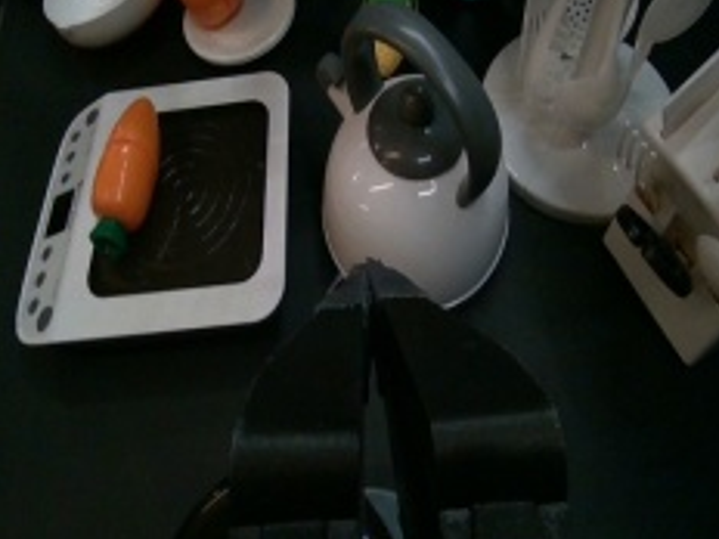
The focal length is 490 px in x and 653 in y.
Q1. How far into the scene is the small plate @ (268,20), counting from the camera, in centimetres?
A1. Estimated at 41.2 centimetres.

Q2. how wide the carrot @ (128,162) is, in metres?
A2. Best guess: 0.033 metres.

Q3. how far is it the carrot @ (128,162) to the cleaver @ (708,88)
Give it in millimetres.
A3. My estimate is 313 millimetres.

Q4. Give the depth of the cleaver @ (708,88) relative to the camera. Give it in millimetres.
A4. Looks like 212 millimetres.

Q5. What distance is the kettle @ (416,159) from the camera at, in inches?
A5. Its depth is about 10.5 inches.

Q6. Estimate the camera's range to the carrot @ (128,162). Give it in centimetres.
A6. I'd estimate 30.9 centimetres.

